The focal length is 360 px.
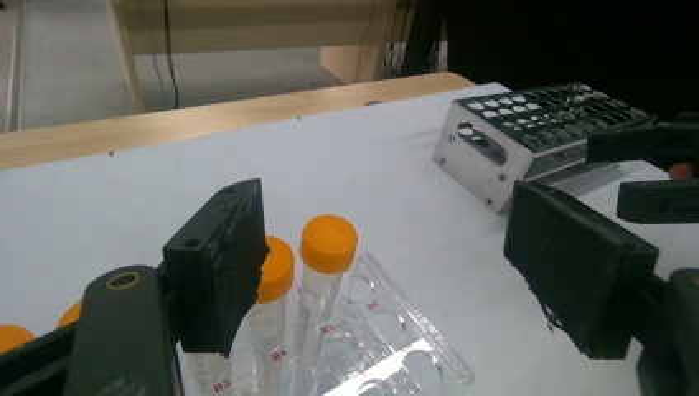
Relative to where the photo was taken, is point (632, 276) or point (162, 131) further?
point (162, 131)

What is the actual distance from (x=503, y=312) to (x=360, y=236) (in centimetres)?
12.4

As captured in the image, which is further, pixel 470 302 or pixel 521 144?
pixel 521 144

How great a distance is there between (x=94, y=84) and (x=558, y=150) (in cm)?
212.6

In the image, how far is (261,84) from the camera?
6.678 ft

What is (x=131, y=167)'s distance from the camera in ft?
1.063

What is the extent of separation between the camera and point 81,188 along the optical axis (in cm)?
29.5

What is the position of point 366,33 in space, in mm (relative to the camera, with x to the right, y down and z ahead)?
(85, -781, 1700)

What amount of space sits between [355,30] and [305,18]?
254 mm

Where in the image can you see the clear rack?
[396, 365]

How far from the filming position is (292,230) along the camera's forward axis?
0.972 feet

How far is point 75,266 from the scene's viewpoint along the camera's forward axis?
23.9 cm

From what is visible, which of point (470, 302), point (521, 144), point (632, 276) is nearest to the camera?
point (632, 276)

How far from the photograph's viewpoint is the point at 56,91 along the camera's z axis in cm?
168.4

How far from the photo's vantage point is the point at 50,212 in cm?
27.1

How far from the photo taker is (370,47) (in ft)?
5.816

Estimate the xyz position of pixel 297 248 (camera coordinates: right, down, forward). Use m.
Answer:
(-0.040, 0.040, 0.282)

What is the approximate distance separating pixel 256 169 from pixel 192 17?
4.122ft
